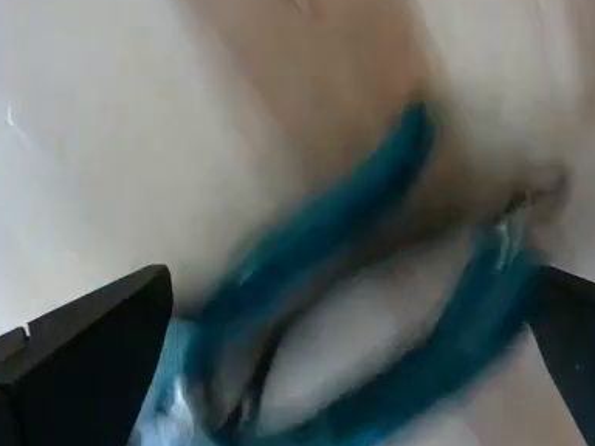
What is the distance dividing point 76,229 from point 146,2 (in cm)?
5.7

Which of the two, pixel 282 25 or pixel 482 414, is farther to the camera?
pixel 482 414

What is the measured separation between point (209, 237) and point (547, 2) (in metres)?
0.09

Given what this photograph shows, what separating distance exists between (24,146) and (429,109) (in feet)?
0.30

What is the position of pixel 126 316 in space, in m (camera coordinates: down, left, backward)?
(0.016, 0.029, -0.086)

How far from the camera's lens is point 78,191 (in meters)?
0.12

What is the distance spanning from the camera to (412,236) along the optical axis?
0.12 meters

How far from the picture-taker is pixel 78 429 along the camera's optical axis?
7.2cm

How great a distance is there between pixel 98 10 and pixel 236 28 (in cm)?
2.9

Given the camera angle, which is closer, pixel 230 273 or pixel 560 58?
pixel 560 58

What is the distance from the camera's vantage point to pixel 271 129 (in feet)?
0.36

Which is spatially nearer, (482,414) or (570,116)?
(570,116)

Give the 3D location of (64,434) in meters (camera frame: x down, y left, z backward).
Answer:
(0.029, 0.032, -0.069)

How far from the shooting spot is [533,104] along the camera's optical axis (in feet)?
0.34

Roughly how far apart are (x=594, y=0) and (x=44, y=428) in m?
0.12

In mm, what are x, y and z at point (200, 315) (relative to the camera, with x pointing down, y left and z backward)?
(23, 24, -126)

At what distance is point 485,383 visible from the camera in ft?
0.43

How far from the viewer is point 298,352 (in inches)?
5.14

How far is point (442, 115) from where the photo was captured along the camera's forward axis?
4.15 inches

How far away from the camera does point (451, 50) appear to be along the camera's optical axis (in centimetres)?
10.0

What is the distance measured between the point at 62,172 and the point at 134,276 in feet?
0.12
